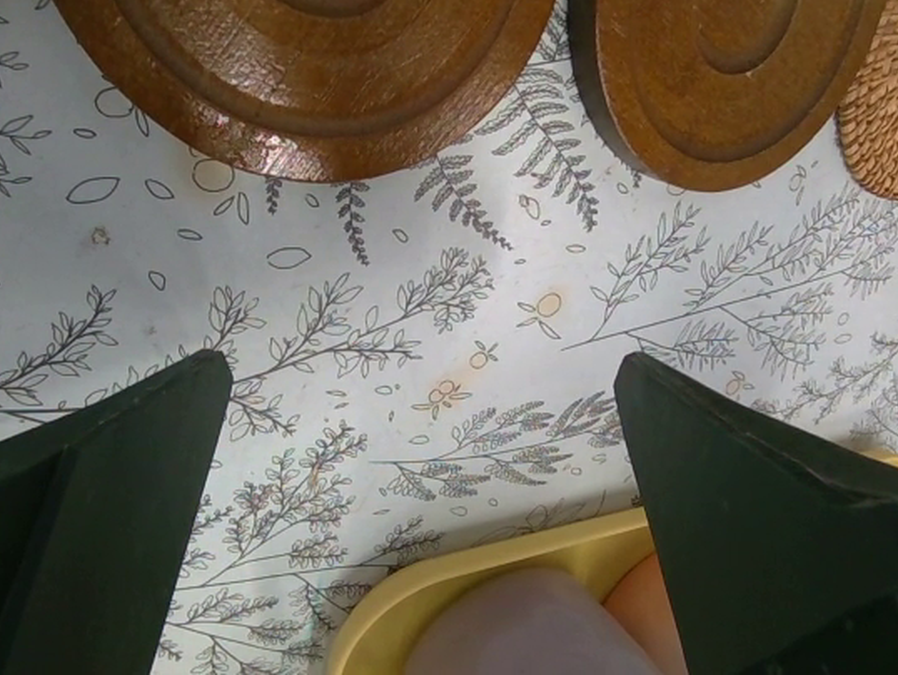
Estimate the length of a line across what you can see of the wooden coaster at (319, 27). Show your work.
True span ≈ 9.8 cm
Opposite edges: (72, 26), (543, 26)
Span in pixels = 543 - 72 = 471 px
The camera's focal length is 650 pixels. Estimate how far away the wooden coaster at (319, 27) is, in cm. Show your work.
Distance = focal length × true span / span in pixels = 650 × 9.8 / 471 = 13.5 cm
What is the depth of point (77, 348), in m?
0.146
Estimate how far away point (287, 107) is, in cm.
13.6
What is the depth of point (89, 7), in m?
0.114
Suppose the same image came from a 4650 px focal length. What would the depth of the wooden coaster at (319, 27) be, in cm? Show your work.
Distance = focal length × true span / span in pixels = 4650 × 9.8 / 471 = 96.8 cm
